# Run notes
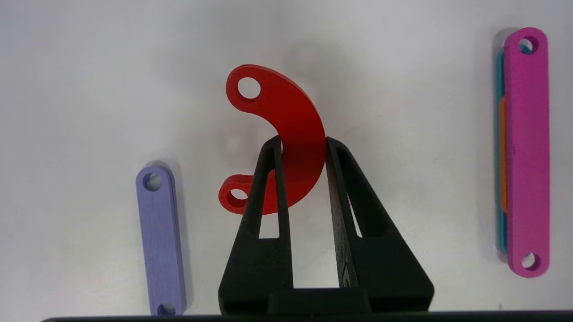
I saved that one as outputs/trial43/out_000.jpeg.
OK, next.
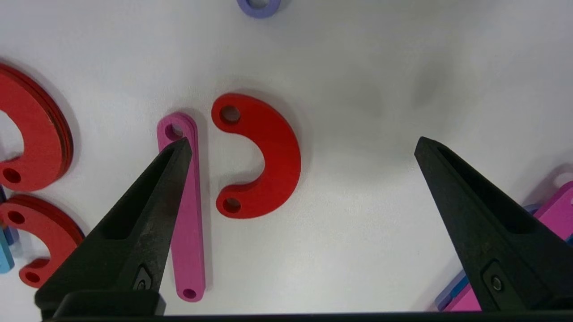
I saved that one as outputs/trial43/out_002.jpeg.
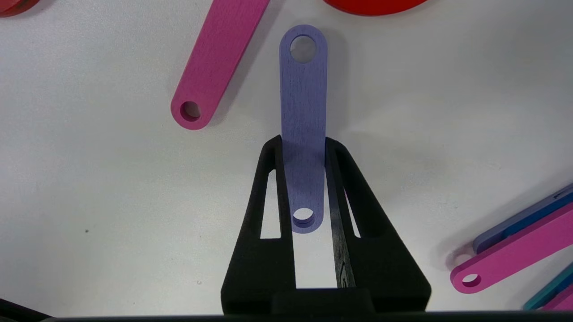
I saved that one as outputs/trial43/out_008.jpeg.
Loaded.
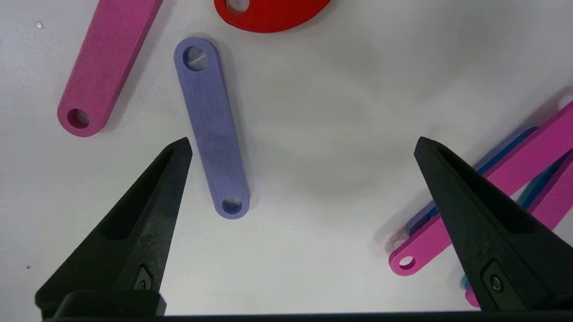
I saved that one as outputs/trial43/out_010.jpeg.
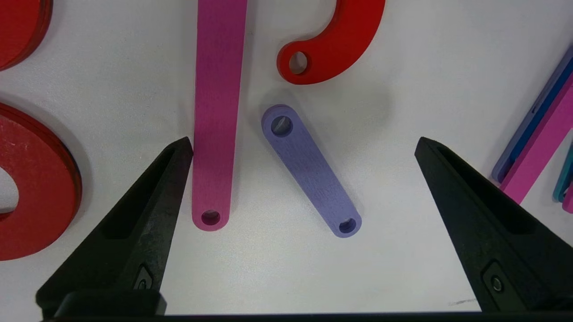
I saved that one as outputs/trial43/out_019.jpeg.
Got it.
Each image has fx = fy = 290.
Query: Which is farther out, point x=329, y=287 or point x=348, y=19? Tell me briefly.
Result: It's point x=329, y=287.
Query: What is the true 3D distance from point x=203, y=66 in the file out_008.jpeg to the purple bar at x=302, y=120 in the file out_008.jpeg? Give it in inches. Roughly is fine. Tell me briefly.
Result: Straight line: 2 inches.
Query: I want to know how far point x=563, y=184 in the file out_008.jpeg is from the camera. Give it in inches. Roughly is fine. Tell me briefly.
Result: Roughly 5 inches.
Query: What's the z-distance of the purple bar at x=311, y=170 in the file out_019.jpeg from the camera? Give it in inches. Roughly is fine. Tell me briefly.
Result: Depth: 6 inches.
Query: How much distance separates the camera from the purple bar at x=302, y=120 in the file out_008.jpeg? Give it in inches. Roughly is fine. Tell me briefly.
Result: Somewhere near 4 inches.
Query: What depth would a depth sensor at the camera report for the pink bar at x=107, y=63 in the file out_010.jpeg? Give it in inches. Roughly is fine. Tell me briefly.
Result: I'd estimate 5 inches.
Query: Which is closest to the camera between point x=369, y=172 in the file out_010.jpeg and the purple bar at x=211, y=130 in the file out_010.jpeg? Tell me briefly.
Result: The purple bar at x=211, y=130 in the file out_010.jpeg, it seems.
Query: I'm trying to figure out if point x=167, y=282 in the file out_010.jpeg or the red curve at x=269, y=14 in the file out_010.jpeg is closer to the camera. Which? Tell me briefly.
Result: The red curve at x=269, y=14 in the file out_010.jpeg, it seems.
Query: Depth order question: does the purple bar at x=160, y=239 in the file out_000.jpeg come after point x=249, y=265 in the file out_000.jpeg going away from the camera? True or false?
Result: true
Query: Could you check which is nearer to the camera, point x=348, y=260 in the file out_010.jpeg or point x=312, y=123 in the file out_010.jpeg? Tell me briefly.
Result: The closer one is point x=312, y=123 in the file out_010.jpeg.
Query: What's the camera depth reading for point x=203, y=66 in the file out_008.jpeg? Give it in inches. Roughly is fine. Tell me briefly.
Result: The depth is 5 inches.
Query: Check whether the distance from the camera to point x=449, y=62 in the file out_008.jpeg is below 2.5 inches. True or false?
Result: false
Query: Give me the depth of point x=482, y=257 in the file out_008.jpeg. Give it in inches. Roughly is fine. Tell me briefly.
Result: Looks like 6 inches.
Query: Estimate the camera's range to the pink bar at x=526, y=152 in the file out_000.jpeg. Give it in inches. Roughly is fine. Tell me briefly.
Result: Looks like 6 inches.
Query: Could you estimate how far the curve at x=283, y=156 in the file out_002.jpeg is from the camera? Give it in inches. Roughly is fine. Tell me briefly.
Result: Somewhere near 6 inches.
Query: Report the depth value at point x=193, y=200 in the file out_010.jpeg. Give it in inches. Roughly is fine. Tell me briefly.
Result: About 6 inches from the camera.
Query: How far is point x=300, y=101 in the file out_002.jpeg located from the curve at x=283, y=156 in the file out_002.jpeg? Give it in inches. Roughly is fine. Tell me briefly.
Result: Roughly 1 inch in a straight line.
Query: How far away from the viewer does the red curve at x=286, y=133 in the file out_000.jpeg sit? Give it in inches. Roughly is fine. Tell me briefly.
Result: 5 inches or so.
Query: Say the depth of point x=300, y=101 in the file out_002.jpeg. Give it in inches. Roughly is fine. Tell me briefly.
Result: Point x=300, y=101 in the file out_002.jpeg sits about 5 inches away.
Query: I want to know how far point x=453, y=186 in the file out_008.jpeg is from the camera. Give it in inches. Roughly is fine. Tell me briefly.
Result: 6 inches from the camera.
